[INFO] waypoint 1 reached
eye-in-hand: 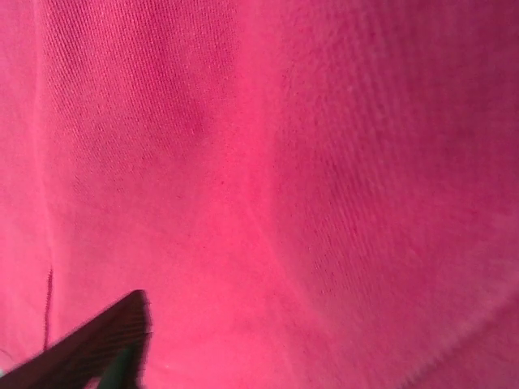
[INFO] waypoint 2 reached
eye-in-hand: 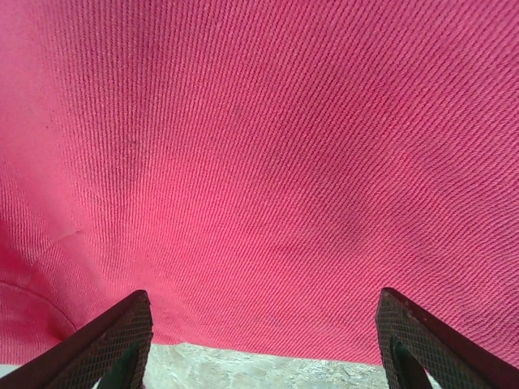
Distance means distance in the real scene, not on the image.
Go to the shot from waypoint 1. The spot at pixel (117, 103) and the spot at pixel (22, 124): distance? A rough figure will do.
3 inches
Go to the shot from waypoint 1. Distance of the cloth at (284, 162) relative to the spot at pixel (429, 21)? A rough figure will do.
3 inches
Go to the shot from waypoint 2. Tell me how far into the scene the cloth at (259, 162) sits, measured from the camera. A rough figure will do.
4 inches
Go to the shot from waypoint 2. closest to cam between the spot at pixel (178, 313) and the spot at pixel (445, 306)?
the spot at pixel (445, 306)
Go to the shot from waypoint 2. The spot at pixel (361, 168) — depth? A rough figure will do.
4 inches
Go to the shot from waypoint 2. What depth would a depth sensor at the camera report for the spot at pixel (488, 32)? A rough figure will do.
3 inches
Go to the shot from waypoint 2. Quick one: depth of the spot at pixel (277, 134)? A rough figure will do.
4 inches
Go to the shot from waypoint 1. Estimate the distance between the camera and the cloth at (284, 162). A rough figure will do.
5 inches
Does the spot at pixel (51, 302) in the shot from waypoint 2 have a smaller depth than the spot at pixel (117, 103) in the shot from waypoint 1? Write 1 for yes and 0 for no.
0
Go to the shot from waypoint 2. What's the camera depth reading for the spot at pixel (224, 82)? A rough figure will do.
4 inches
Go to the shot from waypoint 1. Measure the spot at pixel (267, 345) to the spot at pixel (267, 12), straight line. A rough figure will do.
7 inches
